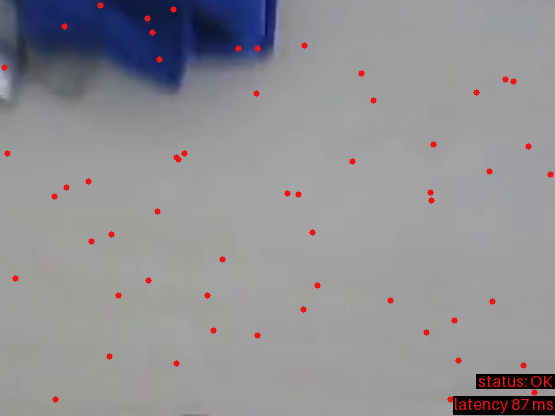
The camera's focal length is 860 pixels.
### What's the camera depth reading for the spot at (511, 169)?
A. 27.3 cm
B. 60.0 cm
A.

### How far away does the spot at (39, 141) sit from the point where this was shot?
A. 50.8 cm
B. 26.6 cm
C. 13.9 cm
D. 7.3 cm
B.

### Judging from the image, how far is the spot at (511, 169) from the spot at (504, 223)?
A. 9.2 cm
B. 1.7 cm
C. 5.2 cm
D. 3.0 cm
B.

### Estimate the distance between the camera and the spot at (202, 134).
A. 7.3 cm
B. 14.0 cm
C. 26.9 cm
C.

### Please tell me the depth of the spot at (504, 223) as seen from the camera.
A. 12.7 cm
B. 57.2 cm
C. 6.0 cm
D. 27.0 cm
D.

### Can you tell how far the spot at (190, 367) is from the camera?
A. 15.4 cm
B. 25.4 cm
B.

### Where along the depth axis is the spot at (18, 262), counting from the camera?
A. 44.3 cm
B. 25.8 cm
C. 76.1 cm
B.

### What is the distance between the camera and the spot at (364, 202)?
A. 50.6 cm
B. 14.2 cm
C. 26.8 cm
C.

